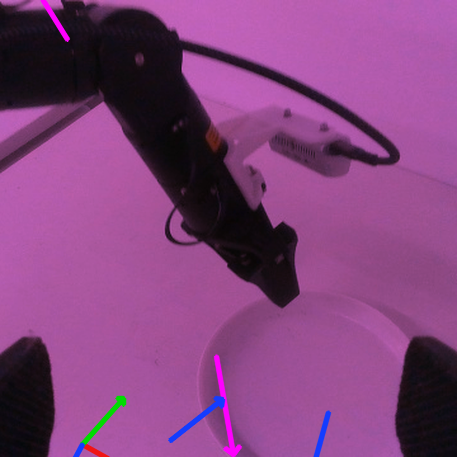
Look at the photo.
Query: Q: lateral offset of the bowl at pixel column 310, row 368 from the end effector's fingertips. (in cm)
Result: 9.4 cm to the right
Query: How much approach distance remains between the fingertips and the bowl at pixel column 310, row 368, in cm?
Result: 33.7 cm
